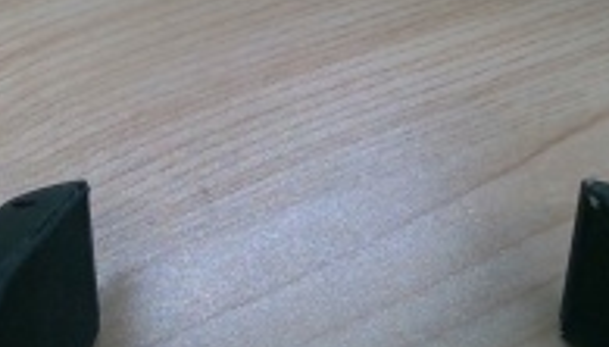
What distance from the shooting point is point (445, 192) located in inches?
4.80

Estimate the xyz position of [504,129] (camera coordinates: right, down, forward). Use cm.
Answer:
(3.7, -0.8, 12.8)

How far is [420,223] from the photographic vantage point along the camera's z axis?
11.9cm

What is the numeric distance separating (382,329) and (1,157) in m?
0.075

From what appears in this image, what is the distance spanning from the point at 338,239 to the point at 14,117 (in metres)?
0.066

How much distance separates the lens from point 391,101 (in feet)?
0.430

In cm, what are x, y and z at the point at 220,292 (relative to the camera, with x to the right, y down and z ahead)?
(-1.4, 2.0, 11.1)

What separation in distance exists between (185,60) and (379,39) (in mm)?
39

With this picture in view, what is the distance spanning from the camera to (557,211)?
0.121m

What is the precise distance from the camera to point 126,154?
0.123 meters

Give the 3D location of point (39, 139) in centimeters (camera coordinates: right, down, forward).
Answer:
(-5.0, -0.6, 12.4)

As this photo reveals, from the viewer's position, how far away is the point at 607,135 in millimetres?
128

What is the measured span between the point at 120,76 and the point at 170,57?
0.011m

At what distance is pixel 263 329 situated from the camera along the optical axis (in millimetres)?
108

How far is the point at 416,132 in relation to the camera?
0.127m

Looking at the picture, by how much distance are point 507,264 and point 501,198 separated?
0.012 m

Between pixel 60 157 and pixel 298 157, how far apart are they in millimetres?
44

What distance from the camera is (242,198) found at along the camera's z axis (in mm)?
120
